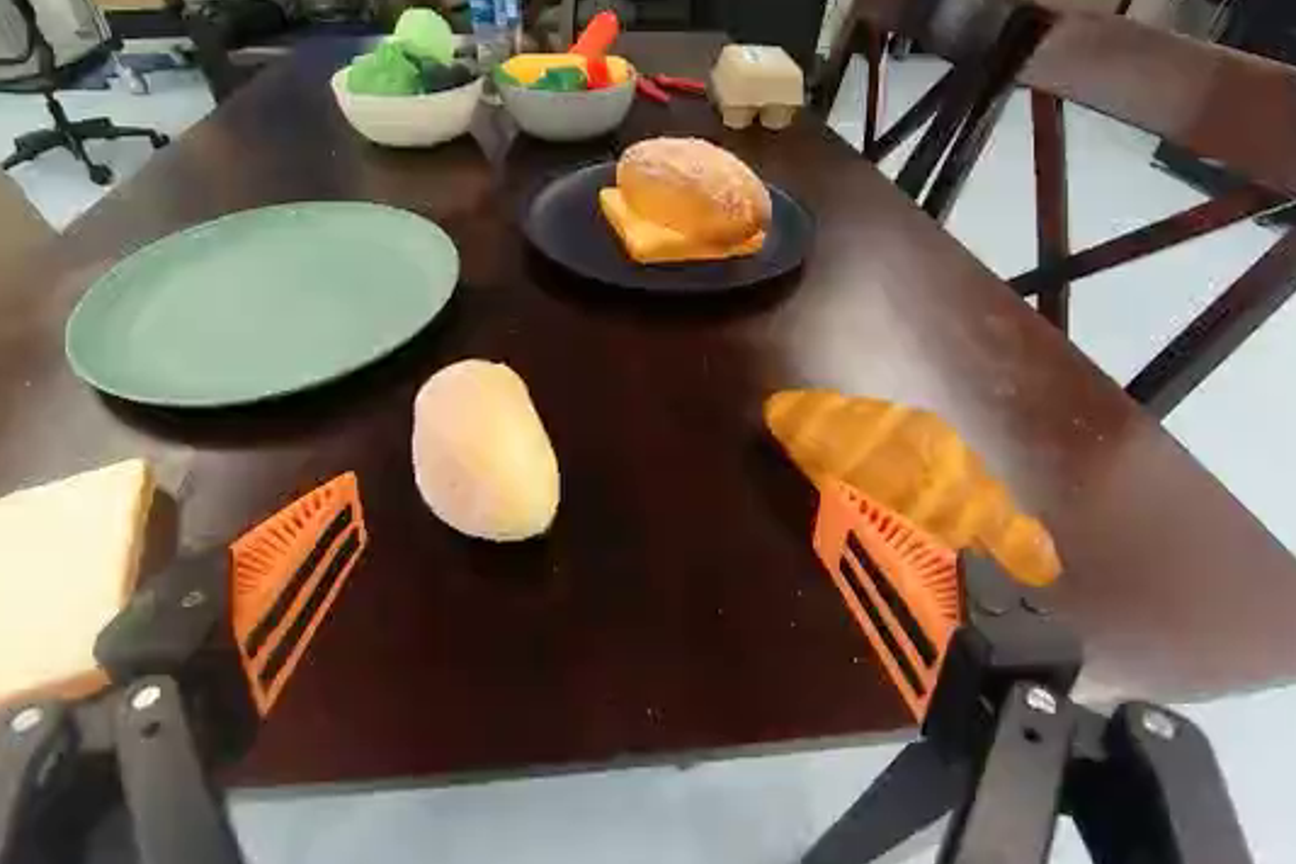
Input: Estimate the actual length of the pale round roll. Measure in meters. Digits only.
Output: 0.126
Input: I'd like to know the width of the pale round roll. Measure in meters. Digits only.
Output: 0.067
